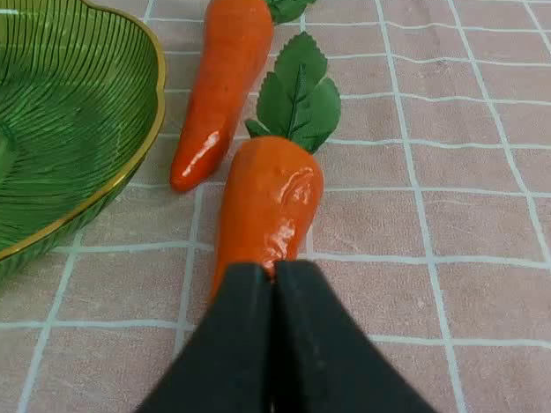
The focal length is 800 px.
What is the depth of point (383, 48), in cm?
46.4
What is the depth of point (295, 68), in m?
0.358
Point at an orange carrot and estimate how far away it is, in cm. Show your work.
Pixel: (273, 188)
Edge pixels: (234, 157), (323, 180)
Size in pixels = √((323 − 234)² + (180 − 157)²) = 92 px
Physical size ≈ 3.7 cm
Depth = focal length × physical size / size in pixels = 800 × 3.7 / 92 = 32.2 cm
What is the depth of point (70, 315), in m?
0.297
